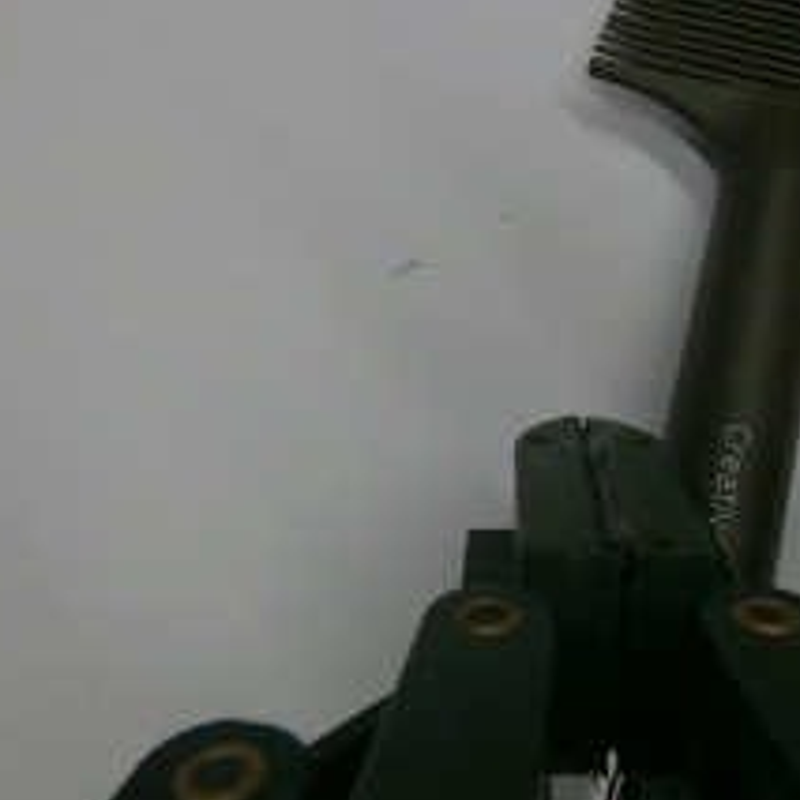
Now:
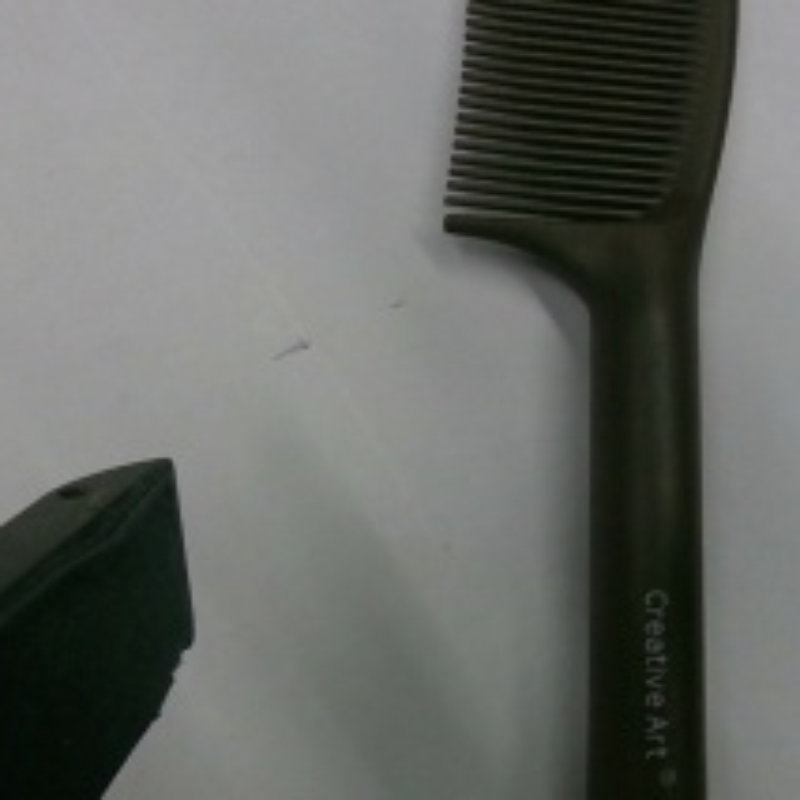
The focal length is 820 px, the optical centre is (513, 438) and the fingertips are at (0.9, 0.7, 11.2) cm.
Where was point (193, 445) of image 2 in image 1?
[314, 364]
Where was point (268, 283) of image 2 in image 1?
[374, 208]
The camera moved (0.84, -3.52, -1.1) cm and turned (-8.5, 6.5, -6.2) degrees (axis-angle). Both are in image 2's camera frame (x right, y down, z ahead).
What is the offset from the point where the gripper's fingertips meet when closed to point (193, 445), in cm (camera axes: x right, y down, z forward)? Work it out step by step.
Match in image 1: (314, 364)
Lens distortion: small
With the camera's turn undone = (314, 364) rotated by (8.5, -6.5, 6.2) degrees = (222, 206)
Shift in y = 206 - 445 = -239 px
Pixels from centre = 206 - 438 = -232 px
Depth = (focal length · move down - pixels from centre · move ahead) / shift = (820 · (-3.52) - (-232) · (-1.1)) / (-239) = (-2886.4 - 255.2) / (-239) = -3141.6 / (-239) = 13.1 cm
Right of the camera = (x - centre x) · depth / focal length = (193 - 513) · 13.1 / 820 = -5.1 cm
Down from the camera = (y - centre y) · depth / focal length = (445 - 438) · 13.1 / 820 = 0.1 cm
Offset = (right, down, depth) - fingertips = (-5.1, 0.1, 13.1) - (0.9, 0.7, 11.2) = (-6.0, -0.6, 1.9) cm
Would the fingertips close on that exact spot? no
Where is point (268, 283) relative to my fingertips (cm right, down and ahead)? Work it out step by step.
Match in image 1: (374, 208)
Lens distortion: small
With the camera's turn undone = (374, 208) rotated by (8.5, -6.5, 6.2) degrees = (300, 42)
Shift in y = 42 - 283 = -241 px
Pixels from centre = 42 - 438 = -396 px
Depth = (focal length · move down - pixels from centre · move ahead) / shift = (820 · (-3.52) - (-396) · (-1.1)) / (-241) = (-2886.4 - 435.6) / (-241) = -3322 / (-241) = 13.8 cm
Right of the camera = (x - centre x) · depth / focal length = (268 - 513) · 13.8 / 820 = -4.1 cm
Down from the camera = (y - centre y) · depth / focal length = (283 - 438) · 13.8 / 820 = -2.6 cm
Offset = (right, down, depth) - fingertips = (-4.1, -2.6, 13.8) - (0.9, 0.7, 11.2) = (-5.0, -3.3, 2.6) cm
Would the fingertips close on that exact spot? no
